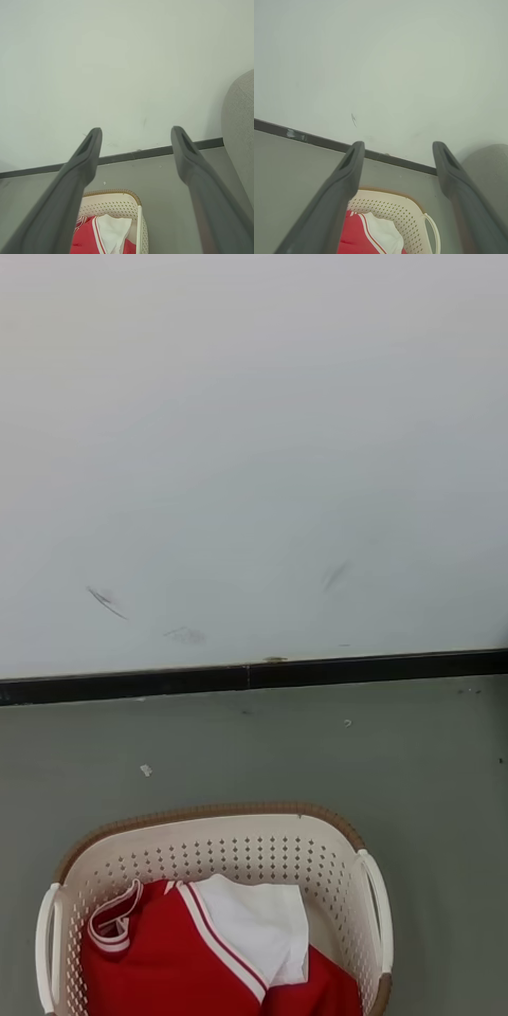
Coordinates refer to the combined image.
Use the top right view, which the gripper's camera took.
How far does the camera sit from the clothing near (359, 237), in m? about 0.429 m
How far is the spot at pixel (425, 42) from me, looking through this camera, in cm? about 48.5 cm
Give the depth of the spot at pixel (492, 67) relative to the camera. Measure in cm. about 52.0 cm
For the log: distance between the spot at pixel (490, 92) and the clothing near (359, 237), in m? about 0.610 m
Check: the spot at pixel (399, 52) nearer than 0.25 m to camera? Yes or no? no
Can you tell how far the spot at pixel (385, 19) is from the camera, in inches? about 17.9 in
